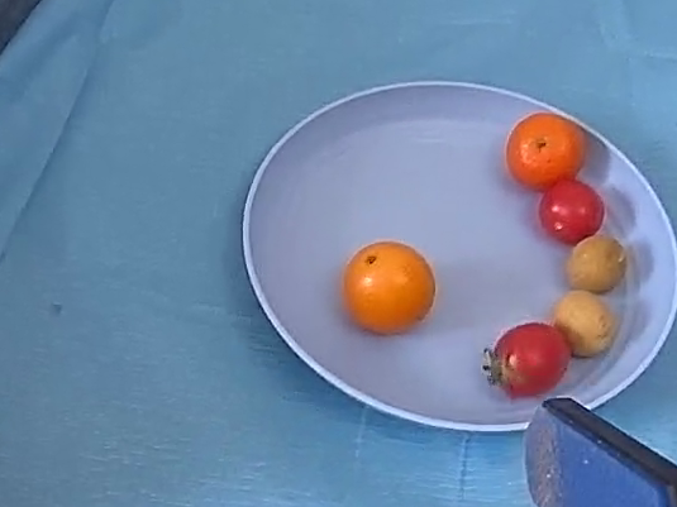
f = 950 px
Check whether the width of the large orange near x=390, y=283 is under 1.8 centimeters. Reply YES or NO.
NO
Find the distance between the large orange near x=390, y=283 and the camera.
36.5 centimeters
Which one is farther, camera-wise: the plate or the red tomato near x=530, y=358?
the plate
